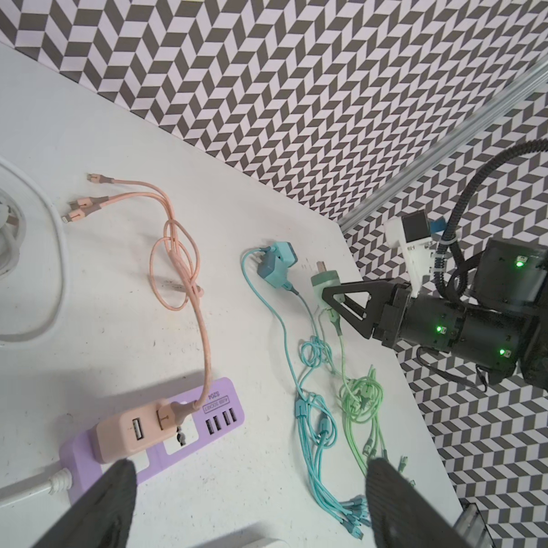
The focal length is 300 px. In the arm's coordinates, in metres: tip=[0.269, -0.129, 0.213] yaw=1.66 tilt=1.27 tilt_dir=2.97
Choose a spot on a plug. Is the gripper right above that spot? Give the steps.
Plug: pixel (127, 432)
Where the gripper would land: (62, 538)
Error right in the image ≈ 0.003 m
Error up in the image ≈ 0.045 m
Image right, in the arm's axes = (cos(yaw), sin(yaw)) = (cos(1.66), sin(1.66)) = (-0.089, 0.996)
Image up, in the arm's axes = (-sin(yaw), cos(yaw)) = (-0.996, -0.089)
Move = error right × image right + error up × image up = 0.003 × (-0.089, 0.996) + 0.045 × (-0.996, -0.089) = (-0.045, -0.001) m
Goal = tip + move = (0.269, -0.129) + (-0.045, -0.001) = (0.224, -0.130) m
Distance to move = √((-0.045)² + (-0.001)²) = 0.045 m
Lined up (within 0.02 m)? 0.045 ≥ 0.02, so no
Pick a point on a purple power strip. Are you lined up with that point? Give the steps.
Purple power strip: pixel (218, 417)
Where the gripper would land: (62, 538)
Error right in the image ≈ 0.105 m
Error up in the image ≈ 0.092 m
Image right, in the arm's axes = (cos(yaw), sin(yaw)) = (cos(1.66), sin(1.66)) = (-0.089, 0.996)
Image up, in the arm's axes = (-sin(yaw), cos(yaw)) = (-0.996, -0.089)
Move = error right × image right + error up × image up = 0.105 × (-0.089, 0.996) + 0.092 × (-0.996, -0.089) = (-0.101, 0.096) m
Goal = tip + move = (0.269, -0.129) + (-0.101, 0.096) = (0.168, -0.033) m
Distance to move = √((-0.101)² + 0.096²) = 0.139 m
Lined up (within 0.02 m)? 0.139 ≥ 0.02, so no
